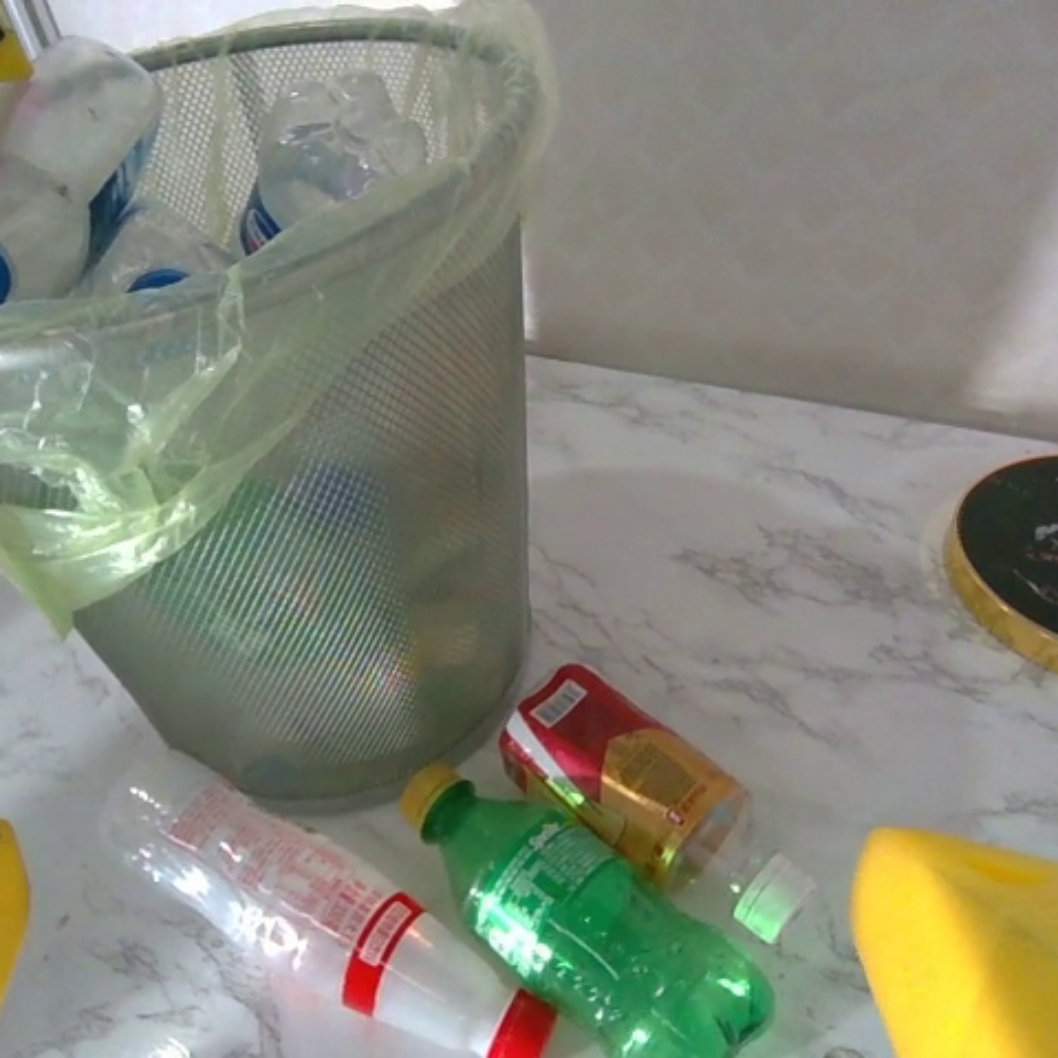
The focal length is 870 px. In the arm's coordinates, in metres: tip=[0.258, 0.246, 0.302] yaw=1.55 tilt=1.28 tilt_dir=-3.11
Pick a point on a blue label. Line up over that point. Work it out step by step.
Blue label: at (113, 199)
Spot straight below the gripper: below the picture
Error right in the picture ≈ -0.133 m
Error up in the picture ≈ 0.292 m
Picture right, in the arm's axes = (cos(yaw), sin(yaw)) = (cos(1.55), sin(1.55)) = (0.021, 1.000)
Picture up, in the arm's axes = (-sin(yaw), cos(yaw)) = (-1.000, 0.021)
Move = error right × picture right + error up × picture up = -0.133 × (0.021, 1.000) + 0.292 × (-1.000, 0.021) = (-0.295, -0.127) m
Target = tip + move = (0.258, 0.246) + (-0.295, -0.127) = (-0.037, 0.119) m
Length of the move = √((-0.295)² + (-0.127)²) = 0.321 m
Lined up before the move (within 0.02 m)? 0.321 ≥ 0.02, so no
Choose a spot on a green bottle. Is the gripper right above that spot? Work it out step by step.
Green bottle: at (638, 970)
Spot straight below the gripper: below the picture
Error right in the picture ≈ 0.032 m
Error up in the picture ≈ 0.079 m
Picture right, in the arm's axes = (cos(yaw), sin(yaw)) = (cos(1.55), sin(1.55)) = (0.021, 1.000)
Picture up, in the arm's axes = (-sin(yaw), cos(yaw)) = (-1.000, 0.021)
Move = error right × picture right + error up × picture up = 0.032 × (0.021, 1.000) + 0.079 × (-1.000, 0.021) = (-0.078, 0.034) m
Target = tip + move = (0.258, 0.246) + (-0.078, 0.034) = (0.180, 0.280) m
Length of the move = √((-0.078)² + 0.034²) = 0.085 m
Lined up (within 0.02 m)? 0.085 ≥ 0.02, so no
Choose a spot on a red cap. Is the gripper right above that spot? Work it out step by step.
Red cap: at (530, 1015)
Spot straight below the gripper: below the picture
Error right in the picture ≈ -0.008 m
Error up in the picture ≈ 0.075 m
Picture right, in the arm's axes = (cos(yaw), sin(yaw)) = (cos(1.55), sin(1.55)) = (0.021, 1.000)
Picture up, in the arm's axes = (-sin(yaw), cos(yaw)) = (-1.000, 0.021)
Move = error right × picture right + error up × picture up = -0.008 × (0.021, 1.000) + 0.075 × (-1.000, 0.021) = (-0.075, -0.006) m
Target = tip + move = (0.258, 0.246) + (-0.075, -0.006) = (0.183, 0.240) m
Length of the move = √((-0.075)² + (-0.006)²) = 0.075 m
Lined up (within 0.02 m)? 0.075 ≥ 0.02, so no
